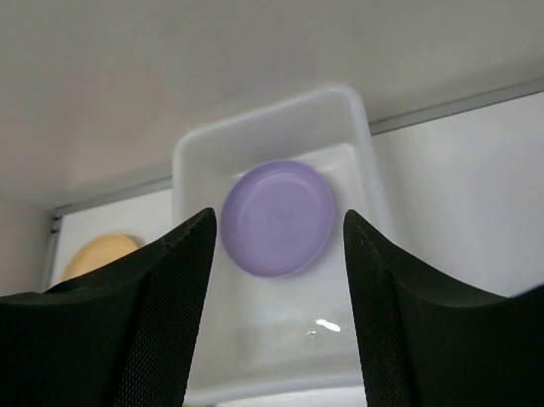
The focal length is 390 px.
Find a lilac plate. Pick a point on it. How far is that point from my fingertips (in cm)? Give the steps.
Where the fingertips would meet: pixel (278, 216), depth ≈ 14.9 cm
Lilac plate: pixel (277, 213), depth ≈ 64.9 cm
Ahead = object depth - fingertip depth = 64.9 - 14.9 = 50.0 cm
Right of the fingertips ≈ -2.1 cm
Down from the fingertips ≈ 5.9 cm
Distance = sqrt(ahead^2 + right^2 + down^2) = sqrt(50.0^2 + (-2.1)^2 + 5.9^2) = 50.4 cm
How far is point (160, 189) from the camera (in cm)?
77.2
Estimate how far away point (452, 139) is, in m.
0.610
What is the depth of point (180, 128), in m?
0.636
